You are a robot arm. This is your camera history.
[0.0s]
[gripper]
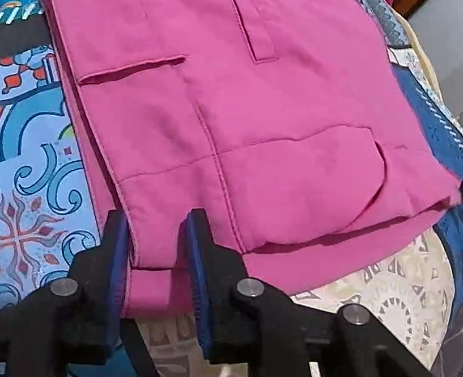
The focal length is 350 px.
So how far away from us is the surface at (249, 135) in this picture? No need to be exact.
6 in
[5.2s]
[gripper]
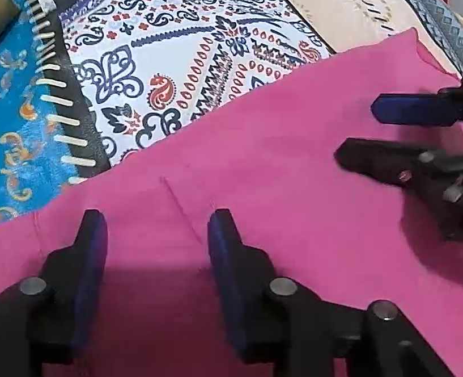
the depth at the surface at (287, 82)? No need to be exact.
7 in
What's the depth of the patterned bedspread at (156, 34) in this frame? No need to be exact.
6 in
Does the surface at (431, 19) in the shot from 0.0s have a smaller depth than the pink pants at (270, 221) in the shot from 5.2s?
No
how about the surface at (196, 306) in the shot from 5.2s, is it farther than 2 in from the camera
Yes
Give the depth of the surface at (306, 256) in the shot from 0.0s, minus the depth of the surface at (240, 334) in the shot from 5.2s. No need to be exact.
3 in
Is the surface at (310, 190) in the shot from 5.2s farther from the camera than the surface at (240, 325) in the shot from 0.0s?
Yes
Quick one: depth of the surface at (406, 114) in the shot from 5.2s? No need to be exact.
7 in
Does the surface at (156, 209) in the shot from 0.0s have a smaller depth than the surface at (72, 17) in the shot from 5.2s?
Yes
